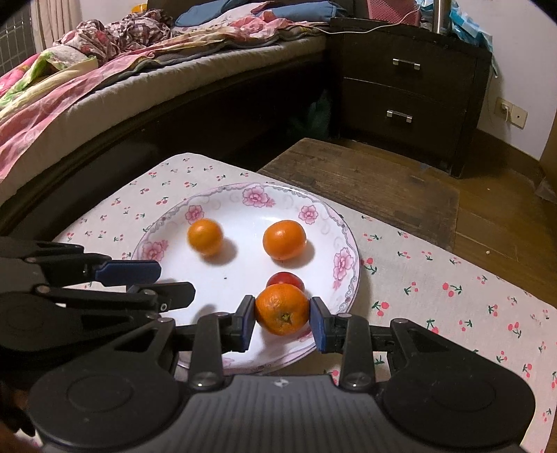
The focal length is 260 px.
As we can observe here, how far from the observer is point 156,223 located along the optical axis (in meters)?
0.220

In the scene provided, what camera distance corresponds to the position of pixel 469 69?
1.643 feet

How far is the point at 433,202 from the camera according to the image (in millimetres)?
296

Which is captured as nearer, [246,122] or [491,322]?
[491,322]

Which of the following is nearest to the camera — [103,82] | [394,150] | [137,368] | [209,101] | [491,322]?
[137,368]

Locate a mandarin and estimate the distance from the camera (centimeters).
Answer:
[282, 308], 13.5 centimeters

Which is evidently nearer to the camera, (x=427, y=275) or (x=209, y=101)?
(x=427, y=275)

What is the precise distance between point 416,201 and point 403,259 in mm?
127

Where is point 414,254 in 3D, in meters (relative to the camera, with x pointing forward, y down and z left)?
(0.216, 0.011, -0.123)

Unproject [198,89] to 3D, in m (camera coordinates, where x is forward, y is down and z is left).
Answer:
(0.422, -0.295, 0.160)

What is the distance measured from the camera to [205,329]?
8.7 centimetres

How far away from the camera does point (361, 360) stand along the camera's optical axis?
6.5 centimetres

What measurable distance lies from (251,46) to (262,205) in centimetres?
48.7

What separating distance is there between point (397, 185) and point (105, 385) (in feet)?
1.188

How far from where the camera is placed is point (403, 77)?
0.657m

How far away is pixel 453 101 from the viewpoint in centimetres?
60.9

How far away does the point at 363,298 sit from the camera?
0.655ft

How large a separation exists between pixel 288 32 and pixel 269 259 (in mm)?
696
